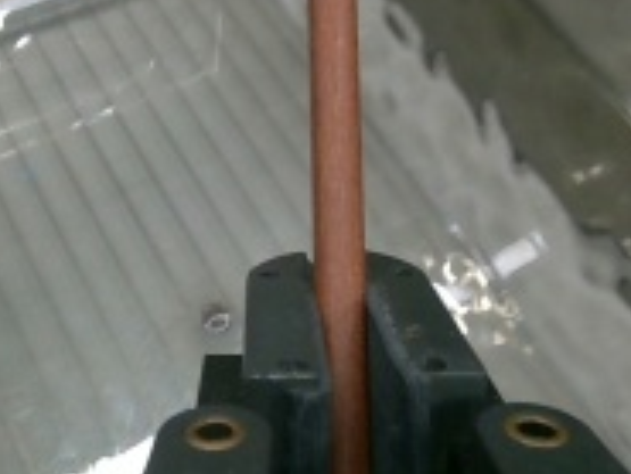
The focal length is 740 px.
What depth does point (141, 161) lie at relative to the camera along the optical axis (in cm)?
21.4

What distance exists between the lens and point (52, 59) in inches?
8.95

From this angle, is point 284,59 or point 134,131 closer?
point 134,131

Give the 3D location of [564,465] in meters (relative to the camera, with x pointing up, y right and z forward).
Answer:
(-0.020, 0.022, 0.066)

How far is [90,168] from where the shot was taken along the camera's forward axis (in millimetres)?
210

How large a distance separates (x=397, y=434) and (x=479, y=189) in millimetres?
150

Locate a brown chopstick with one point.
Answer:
(332, 73)

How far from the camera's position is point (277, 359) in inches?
3.26

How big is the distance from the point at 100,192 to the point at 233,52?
66 millimetres

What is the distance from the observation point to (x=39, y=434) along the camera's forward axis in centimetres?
17.2

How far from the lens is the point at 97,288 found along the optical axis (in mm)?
192

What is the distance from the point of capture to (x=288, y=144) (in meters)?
0.22

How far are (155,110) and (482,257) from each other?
106 mm

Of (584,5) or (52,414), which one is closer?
(52,414)

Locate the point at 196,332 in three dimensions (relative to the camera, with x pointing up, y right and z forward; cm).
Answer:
(-2.5, -3.1, 19.0)

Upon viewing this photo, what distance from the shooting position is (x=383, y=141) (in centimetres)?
22.8

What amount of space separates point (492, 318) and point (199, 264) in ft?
0.27

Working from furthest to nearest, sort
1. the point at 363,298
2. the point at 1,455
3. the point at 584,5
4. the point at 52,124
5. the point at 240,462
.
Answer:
the point at 52,124 → the point at 584,5 → the point at 1,455 → the point at 363,298 → the point at 240,462
